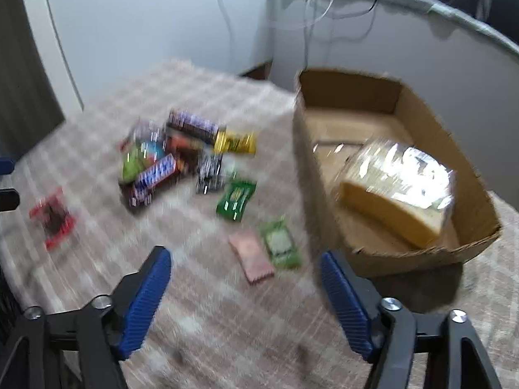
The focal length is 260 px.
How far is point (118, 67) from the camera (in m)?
0.420
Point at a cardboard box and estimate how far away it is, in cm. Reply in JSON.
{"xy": [351, 107], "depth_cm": 33.3}
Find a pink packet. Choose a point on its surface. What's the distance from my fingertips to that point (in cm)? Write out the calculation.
Where the fingertips would meet: pixel (245, 255), depth ≈ 12.9 cm
Pink packet: pixel (245, 242), depth ≈ 20.7 cm
Forward = object depth - fingertip depth = 20.7 - 12.9 = 7.8 cm
Right of the fingertips ≈ 0.0 cm
Down from the fingertips ≈ 1.1 cm
Straight-line distance = √(forward² + right² + down²) = √(7.8² + 0.0² + 1.1²) = 7.9 cm
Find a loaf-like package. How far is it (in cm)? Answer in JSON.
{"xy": [391, 180], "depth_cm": 19.9}
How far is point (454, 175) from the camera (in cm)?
18.7
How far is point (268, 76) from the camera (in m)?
0.856
